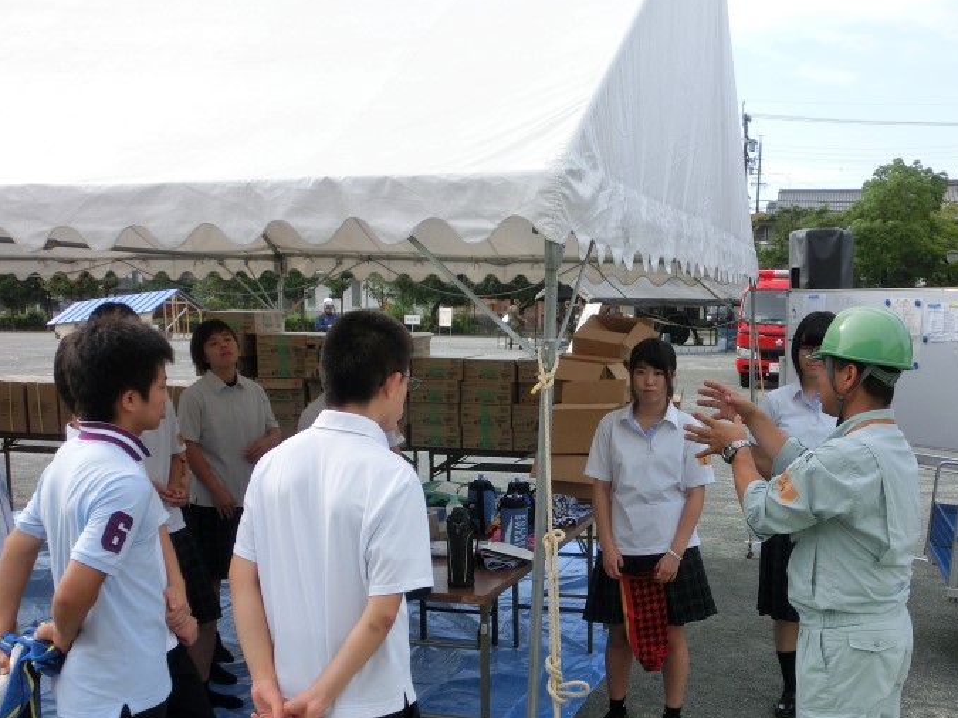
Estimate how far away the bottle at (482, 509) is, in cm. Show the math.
Endpoints: (485, 476), (481, 535)
Physical size ≈ 26.9 cm
Size in pixels = √((485 - 481)² + (535 - 476)²) = 59 px
Focal length ≈ 1170 px
Depth = focal length × physical size / size in pixels = 1170 × 26.9 / 59 = 533.4 cm
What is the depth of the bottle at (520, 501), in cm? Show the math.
Endpoints: (529, 481), (529, 526)
Physical size ≈ 19.8 cm
Size in pixels = 526 - 481 = 45 px
Depth = focal length × physical size / size in pixels = 1170 × 19.8 / 45 = 514.8 cm
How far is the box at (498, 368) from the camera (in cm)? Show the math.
Endpoints: (462, 369), (535, 370)
Physical size ≈ 51.9 cm
Size in pixels = √((535 - 462)² + (370 - 369)²) = 73 px
Depth = focal length × physical size / size in pixels = 1170 × 51.9 / 73 = 831.8 cm
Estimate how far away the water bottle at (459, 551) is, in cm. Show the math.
Endpoints: (461, 504), (461, 588)
Physical size ≈ 31.1 cm
Size in pixels = 588 - 504 = 84 px
Depth = focal length × physical size / size in pixels = 1170 × 31.1 / 84 = 433.2 cm
